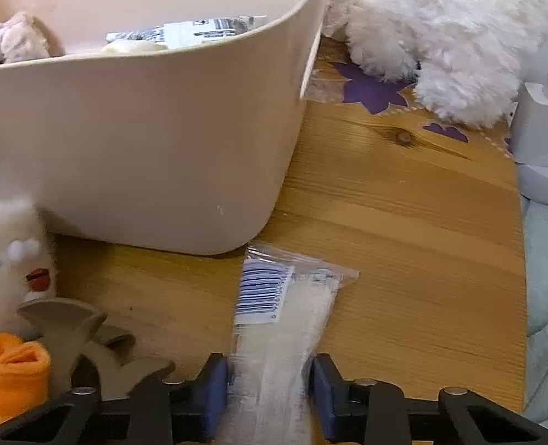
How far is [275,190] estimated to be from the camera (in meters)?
0.192

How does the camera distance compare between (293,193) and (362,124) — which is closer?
(293,193)

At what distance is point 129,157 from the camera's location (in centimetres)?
13.5

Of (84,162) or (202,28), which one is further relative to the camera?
(202,28)

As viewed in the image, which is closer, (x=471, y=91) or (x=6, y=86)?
(x=6, y=86)

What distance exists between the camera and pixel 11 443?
0.183 ft

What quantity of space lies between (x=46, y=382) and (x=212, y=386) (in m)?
0.062

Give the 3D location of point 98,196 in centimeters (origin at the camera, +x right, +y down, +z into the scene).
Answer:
(-7.2, -1.2, 15.9)

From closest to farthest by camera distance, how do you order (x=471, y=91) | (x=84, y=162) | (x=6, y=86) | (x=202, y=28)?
(x=6, y=86), (x=84, y=162), (x=202, y=28), (x=471, y=91)

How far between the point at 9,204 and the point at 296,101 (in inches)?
5.35

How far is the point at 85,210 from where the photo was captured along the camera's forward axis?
17.2cm

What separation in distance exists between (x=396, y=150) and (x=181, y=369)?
18.0 centimetres

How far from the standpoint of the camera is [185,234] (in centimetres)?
17.9

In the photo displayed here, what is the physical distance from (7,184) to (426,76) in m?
0.263

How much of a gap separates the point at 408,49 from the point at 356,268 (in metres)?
0.177

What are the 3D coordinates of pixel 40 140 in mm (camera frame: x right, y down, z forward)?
(-84, -32, 131)

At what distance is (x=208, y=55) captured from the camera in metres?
0.101

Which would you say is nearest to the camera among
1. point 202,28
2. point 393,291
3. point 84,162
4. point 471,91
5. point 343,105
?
point 84,162

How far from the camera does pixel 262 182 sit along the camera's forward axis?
16.8cm

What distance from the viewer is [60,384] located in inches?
5.01

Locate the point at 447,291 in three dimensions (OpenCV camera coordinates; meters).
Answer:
(0.087, 0.033, 0.192)

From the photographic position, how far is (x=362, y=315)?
0.183 m

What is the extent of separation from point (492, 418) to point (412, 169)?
0.187m
